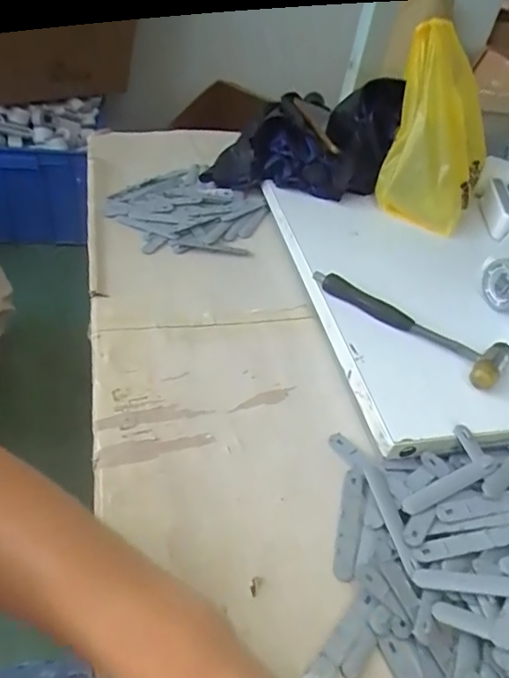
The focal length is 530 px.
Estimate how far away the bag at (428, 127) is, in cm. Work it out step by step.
Opposite edges: (453, 23), (404, 220)
True size ≈ 26.0 cm
Apparent size = √((453 − 404)² + (220 − 23)²) = 203 px
Depth = focal length × true size / apparent size = 530 × 26.0 / 203 = 67.9 cm
